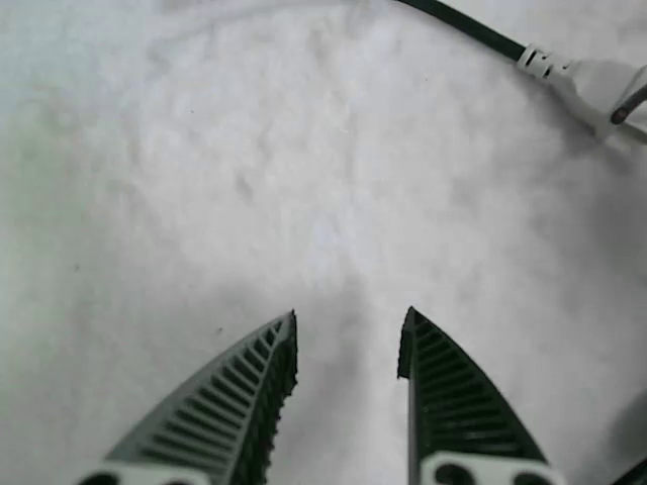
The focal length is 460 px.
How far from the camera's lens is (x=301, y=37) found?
5.47 inches

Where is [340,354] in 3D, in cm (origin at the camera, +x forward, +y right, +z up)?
(12.7, 0.7, -3.2)

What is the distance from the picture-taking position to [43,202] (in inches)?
5.33

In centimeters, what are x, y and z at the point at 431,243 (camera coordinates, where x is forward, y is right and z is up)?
(13.0, 3.3, -0.1)

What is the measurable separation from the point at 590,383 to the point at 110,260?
0.137 metres

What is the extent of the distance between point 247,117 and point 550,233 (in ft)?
0.305

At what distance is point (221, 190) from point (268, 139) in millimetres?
20

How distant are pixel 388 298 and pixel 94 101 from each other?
105 millimetres

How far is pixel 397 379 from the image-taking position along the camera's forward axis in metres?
0.125

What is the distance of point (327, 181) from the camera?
0.133 m

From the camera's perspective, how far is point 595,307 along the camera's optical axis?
4.98 inches

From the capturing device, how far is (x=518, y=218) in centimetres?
13.0

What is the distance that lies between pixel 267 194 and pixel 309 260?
2.3cm

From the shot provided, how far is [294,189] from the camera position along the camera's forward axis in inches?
5.24

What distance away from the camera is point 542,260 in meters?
0.128

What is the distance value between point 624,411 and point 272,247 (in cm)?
10.5

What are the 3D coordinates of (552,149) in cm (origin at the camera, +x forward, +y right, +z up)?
(13.2, 6.8, 2.5)

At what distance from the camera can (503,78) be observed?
13.5 cm
